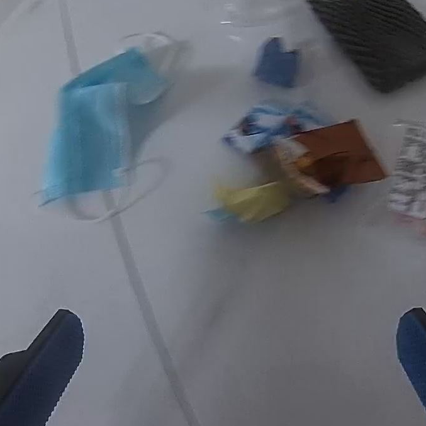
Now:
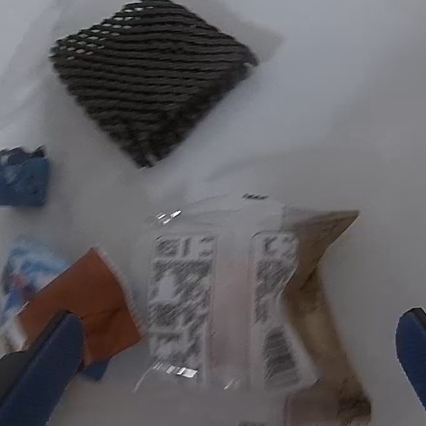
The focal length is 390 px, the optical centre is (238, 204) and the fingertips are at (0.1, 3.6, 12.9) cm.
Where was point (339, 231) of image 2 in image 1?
out of view
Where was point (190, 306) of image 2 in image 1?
[425, 166]
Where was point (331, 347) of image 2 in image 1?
out of view
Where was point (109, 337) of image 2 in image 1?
[360, 172]
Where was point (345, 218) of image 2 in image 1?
out of view
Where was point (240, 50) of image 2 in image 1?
out of view
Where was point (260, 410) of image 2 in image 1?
out of view
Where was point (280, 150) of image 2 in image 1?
out of view
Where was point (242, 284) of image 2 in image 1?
out of view
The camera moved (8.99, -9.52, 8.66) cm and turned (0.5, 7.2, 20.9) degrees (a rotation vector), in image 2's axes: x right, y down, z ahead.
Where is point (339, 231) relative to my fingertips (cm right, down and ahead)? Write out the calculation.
Match in image 1: out of view, so can't triangulate
Depth by eye: about 17.1 cm
Right of the camera = (x - centre x) * depth / focal length = (339 - 238) * 17.1 / 390 = 4.4 cm
Down from the camera = (y - centre y) * depth / focal length = (231 - 204) * 17.1 / 390 = 1.2 cm
Offset = (right, down, depth) - fingertips = (4.4, 1.2, 17.1) - (0.1, 3.6, 12.9) = (4.3, -2.4, 4.2) cm
If I closed now, would that point be between the fingertips? no
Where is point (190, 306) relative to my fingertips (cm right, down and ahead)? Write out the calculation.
Match in image 1: (425, 166)
Lens distortion: too large to triangulate
Depth by eye: about 14.4 cm
Right of the camera = (x - centre x) * depth / focal length = (190 - 238) * 14.4 / 390 = -1.8 cm
Down from the camera = (y - centre y) * depth / focal length = (306 - 204) * 14.4 / 390 = 3.8 cm
Offset = (right, down, depth) - fingertips = (-1.8, 3.8, 14.4) - (0.1, 3.6, 12.9) = (-1.9, 0.2, 1.5) cm
If I closed now, would that point be between the fingertips? maybe
